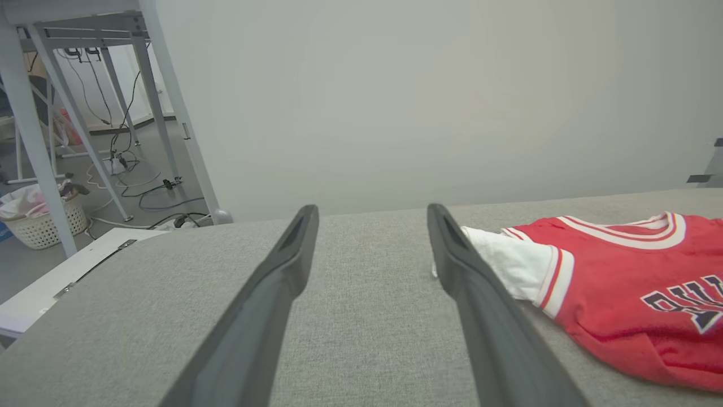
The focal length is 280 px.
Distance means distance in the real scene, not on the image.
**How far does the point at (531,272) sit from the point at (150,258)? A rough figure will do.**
0.43 metres

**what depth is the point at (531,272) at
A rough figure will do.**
0.23 metres

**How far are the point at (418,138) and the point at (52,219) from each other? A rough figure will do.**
1.07 metres

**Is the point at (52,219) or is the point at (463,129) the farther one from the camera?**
The point at (52,219)

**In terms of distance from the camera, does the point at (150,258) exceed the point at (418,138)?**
Nope

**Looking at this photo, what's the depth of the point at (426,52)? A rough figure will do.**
0.49 metres

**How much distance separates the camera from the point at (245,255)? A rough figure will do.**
0.33 metres

